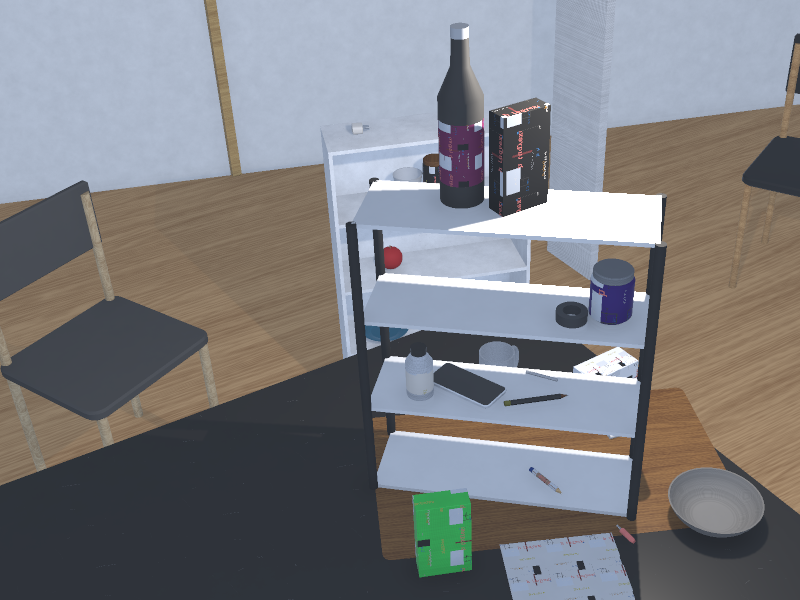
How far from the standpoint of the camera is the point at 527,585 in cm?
177.1

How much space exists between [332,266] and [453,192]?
7.831 feet

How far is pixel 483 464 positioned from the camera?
2.02m

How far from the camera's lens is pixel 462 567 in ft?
5.90

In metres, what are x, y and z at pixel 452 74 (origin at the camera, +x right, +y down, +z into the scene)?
(0.083, -0.357, 1.589)

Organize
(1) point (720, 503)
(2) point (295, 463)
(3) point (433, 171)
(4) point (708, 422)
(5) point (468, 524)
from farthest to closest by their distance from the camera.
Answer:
(4) point (708, 422) > (3) point (433, 171) > (2) point (295, 463) > (1) point (720, 503) > (5) point (468, 524)

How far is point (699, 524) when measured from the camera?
186.6 centimetres

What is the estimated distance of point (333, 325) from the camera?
12.110 ft

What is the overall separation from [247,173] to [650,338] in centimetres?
340.5

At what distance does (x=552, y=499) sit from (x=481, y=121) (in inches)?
29.78

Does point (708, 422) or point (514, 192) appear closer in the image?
point (514, 192)

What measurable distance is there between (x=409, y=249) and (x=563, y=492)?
4.514 feet

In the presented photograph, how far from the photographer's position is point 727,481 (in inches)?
75.52

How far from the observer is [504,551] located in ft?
6.03

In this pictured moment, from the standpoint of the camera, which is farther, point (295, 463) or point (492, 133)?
point (295, 463)

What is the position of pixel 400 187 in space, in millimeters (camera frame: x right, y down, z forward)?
(1, -198, 1771)

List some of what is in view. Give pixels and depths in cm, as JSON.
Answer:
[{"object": "bottle", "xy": [461, 127], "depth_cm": 161.4}]

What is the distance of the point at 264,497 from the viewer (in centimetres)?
198.6
